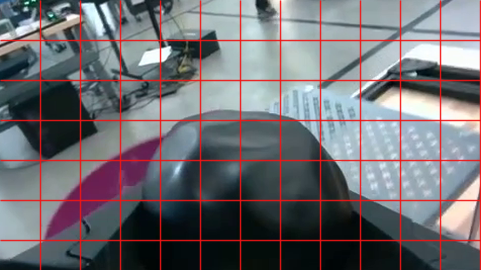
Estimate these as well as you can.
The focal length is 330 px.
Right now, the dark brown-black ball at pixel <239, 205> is 3.8 centimeters from the gripper tips.
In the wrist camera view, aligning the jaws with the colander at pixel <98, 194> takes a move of 9.6 centimeters left and 7.5 centimeters down.
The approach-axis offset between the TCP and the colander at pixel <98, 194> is 12.9 centimeters.
